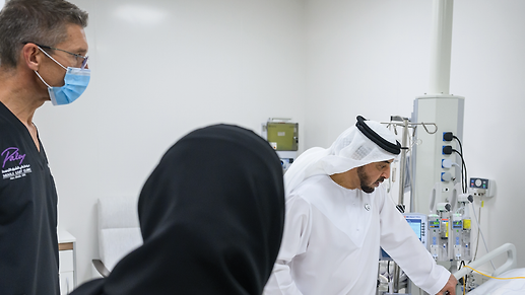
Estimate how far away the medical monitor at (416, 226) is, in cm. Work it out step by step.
Edge pixels: (379, 259), (426, 215)
Actual size ~ 37.0 cm
Size in the image = sqrt((426 - 379)**2 + (259 - 215)**2) = 64 px
Focal length ~ 520 px
Distance from the camera = focal length * actual size / size in the image = 520 * 37.0 / 64 = 300.6 cm
